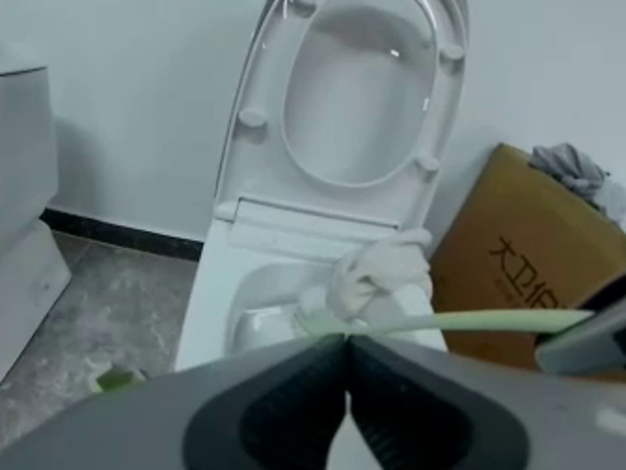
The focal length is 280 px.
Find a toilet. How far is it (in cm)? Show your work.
Pixel: (343, 112)
Edge pixels: (227, 129), (434, 185)
Span in pixels = √((434 − 227)² + (185 − 129)²) = 214 px
Physical span ≈ 36.9 cm
Distance from the camera = focal length × physical span / span in pixels = 280 × 36.9 / 214 = 48.3 cm
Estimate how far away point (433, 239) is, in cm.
97.0
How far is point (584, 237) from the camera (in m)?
0.483
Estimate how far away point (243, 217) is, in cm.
44.1
